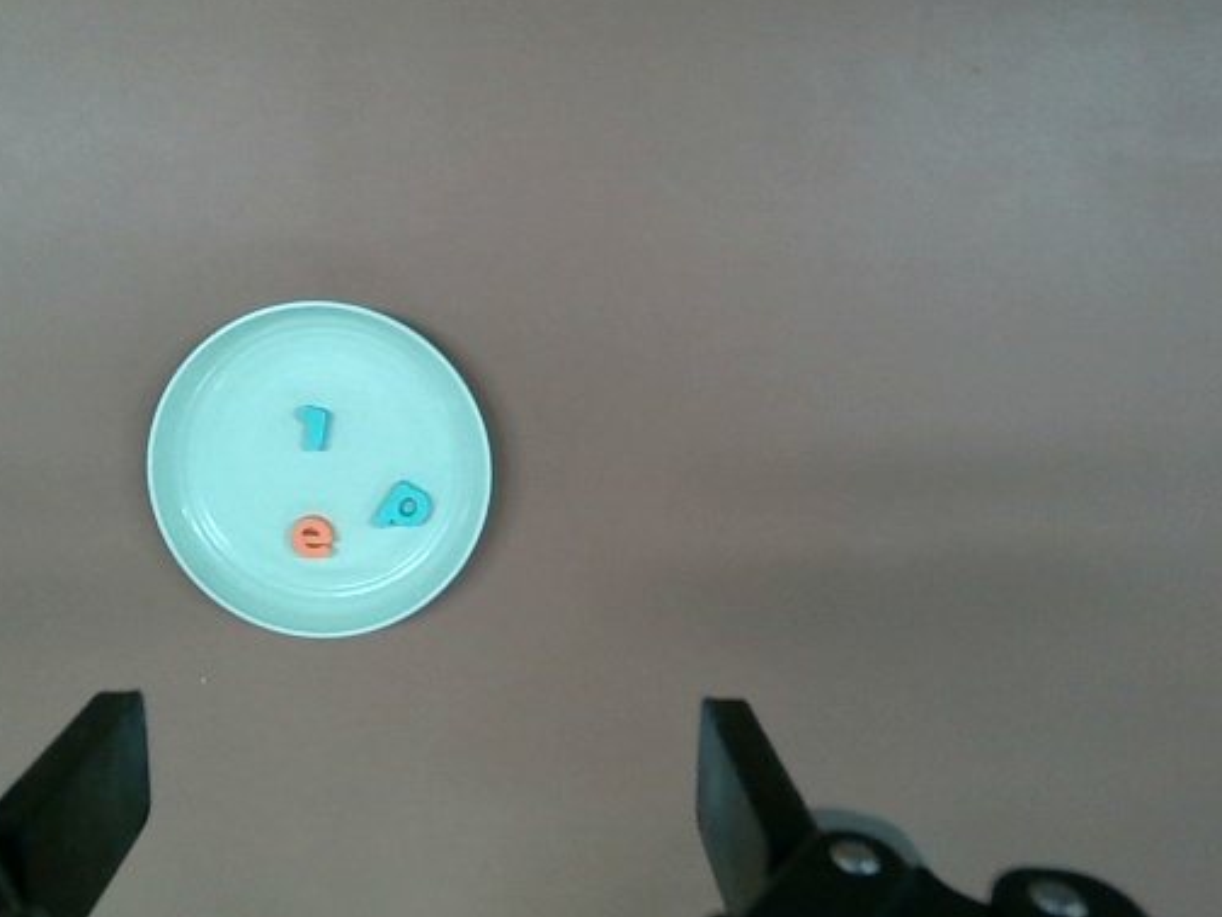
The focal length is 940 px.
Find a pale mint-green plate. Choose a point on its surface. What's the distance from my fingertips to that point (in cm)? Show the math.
Where the fingertips would meet: at (431, 719), depth ~ 16.4 cm
Pale mint-green plate: at (248, 457), depth ~ 55.9 cm
Forward = object depth - fingertip depth = 55.9 - 16.4 = 39.5 cm
Right of the fingertips ~ -13.5 cm
Down from the fingertips ~ -1.2 cm
Total distance = sqrt(forward**2 + right**2 + down**2) = sqrt(39.5**2 + (-13.5)**2 + (-1.2)**2) = 41.8 cm
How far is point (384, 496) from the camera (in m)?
0.562
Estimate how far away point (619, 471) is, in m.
0.565
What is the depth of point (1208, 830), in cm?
58.9
